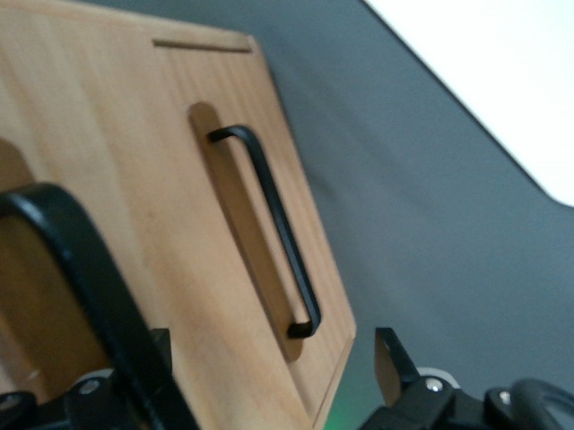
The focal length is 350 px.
What's the depth of pixel (512, 202) in this frame?
A. 0.30 m
B. 0.14 m
=> A
Pixel (63, 347) or pixel (186, 73), farther from camera?
A. pixel (63, 347)
B. pixel (186, 73)
=> B
How far back from the lens is pixel (559, 376)?
A. 0.34 m
B. 0.60 m
C. 0.19 m
D. 1.07 m
=> A
Quick one: depth of pixel (161, 237)?
A. 0.19 m
B. 0.09 m
=> A
Straight-line distance, pixel (186, 73) to pixel (161, 237)?
A. 0.12 m
B. 0.06 m
C. 0.24 m
=> A
Estimate the camera's range to pixel (212, 202).
A. 0.23 m
B. 0.11 m
C. 1.01 m
D. 0.48 m
=> A
What is the depth value of pixel (311, 347)?
A. 0.31 m
B. 1.43 m
C. 0.66 m
D. 0.14 m
=> A
Checking: how far is pixel (512, 202) from pixel (212, 202)?
A. 0.17 m
B. 0.25 m
C. 0.37 m
D. 0.12 m
=> B
